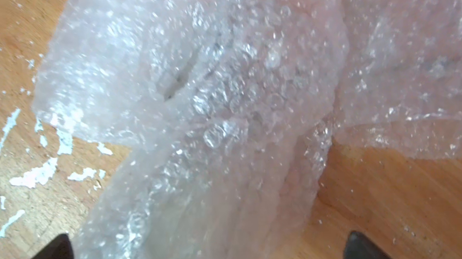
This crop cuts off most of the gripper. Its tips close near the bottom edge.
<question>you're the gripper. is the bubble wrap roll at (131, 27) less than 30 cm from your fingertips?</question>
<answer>yes</answer>
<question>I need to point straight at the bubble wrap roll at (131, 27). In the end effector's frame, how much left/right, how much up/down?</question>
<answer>4.7 cm to the left, then 4.6 cm up</answer>
